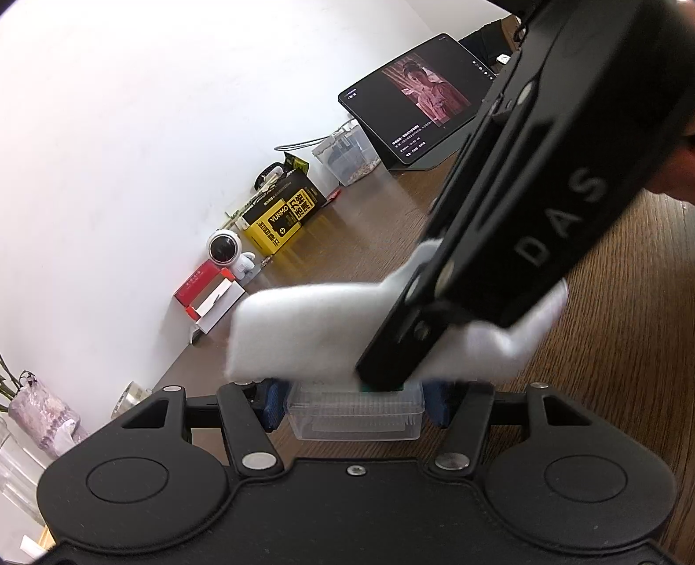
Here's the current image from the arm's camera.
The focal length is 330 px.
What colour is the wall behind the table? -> White
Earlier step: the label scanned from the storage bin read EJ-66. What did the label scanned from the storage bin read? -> EJ-66
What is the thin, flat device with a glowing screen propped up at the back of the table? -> It is a tablet showing a picture on its screen.
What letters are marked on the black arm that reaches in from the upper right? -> DAS
Compute the depth of the surface at (123, 174) in camera coordinates. In cm, please. -> 58.8
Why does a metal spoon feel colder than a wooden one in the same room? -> Metal conducts heat away from your hand faster than wood does.
Estimate how far the surface at (184, 365) lies from the lit tablet seen at (415, 102) in the physical scene. In cm, please. -> 64.4
